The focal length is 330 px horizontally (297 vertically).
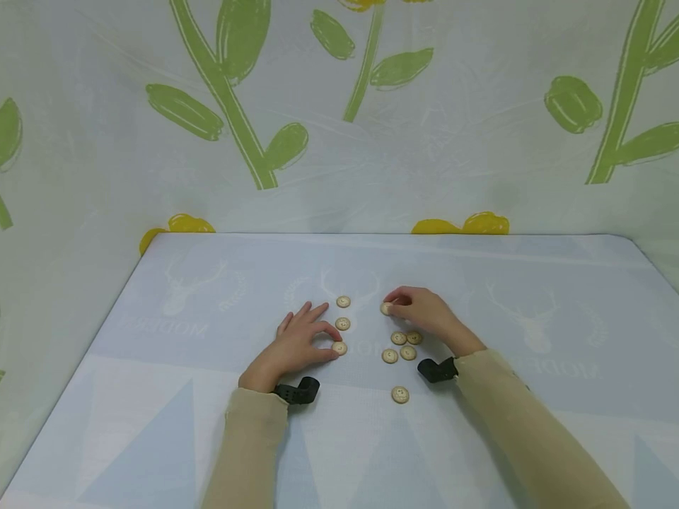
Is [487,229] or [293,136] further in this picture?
[487,229]

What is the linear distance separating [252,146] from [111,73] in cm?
21.8

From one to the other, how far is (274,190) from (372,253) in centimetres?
24.0

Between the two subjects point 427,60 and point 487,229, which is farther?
point 487,229

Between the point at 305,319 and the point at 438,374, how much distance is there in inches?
8.45

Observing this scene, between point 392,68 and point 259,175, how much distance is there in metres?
0.290

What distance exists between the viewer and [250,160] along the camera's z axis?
1.914 ft

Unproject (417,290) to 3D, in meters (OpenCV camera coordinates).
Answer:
(0.122, 0.063, 0.523)

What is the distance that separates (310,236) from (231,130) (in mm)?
282

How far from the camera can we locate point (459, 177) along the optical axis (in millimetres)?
620

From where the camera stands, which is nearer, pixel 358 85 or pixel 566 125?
pixel 358 85

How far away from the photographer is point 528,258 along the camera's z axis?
667 millimetres

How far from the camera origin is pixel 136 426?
436 millimetres

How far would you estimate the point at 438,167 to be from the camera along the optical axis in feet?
1.971

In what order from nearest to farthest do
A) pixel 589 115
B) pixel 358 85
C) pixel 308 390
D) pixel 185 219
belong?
pixel 308 390 < pixel 358 85 < pixel 589 115 < pixel 185 219

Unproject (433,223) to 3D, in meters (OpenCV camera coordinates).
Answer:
(0.193, -0.072, 0.696)

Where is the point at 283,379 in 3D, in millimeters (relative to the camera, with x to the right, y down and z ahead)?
(-78, 193, 460)

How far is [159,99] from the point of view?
0.505 meters

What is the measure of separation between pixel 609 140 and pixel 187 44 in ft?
2.255

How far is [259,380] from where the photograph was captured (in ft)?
1.357

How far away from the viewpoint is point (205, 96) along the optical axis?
0.503 m

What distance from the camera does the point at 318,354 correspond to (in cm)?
48.3

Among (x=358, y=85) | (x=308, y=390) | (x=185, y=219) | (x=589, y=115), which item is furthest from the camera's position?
(x=185, y=219)
